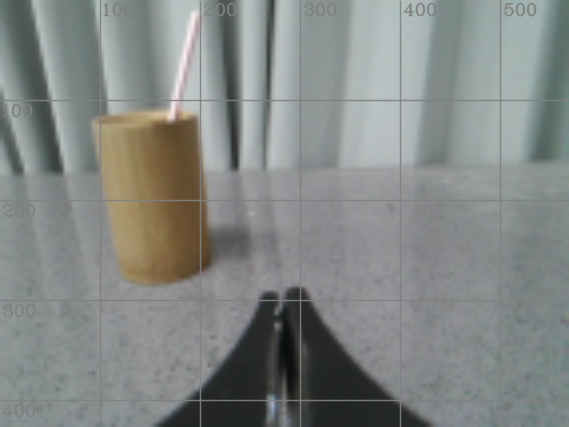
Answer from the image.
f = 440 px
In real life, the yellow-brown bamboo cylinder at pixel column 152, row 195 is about 148 millimetres long.
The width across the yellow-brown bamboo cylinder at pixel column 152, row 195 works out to 76 millimetres.
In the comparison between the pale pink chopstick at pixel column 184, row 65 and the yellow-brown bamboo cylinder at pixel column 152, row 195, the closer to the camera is the yellow-brown bamboo cylinder.
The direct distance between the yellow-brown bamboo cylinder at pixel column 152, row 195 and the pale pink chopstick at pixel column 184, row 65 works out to 128 millimetres.
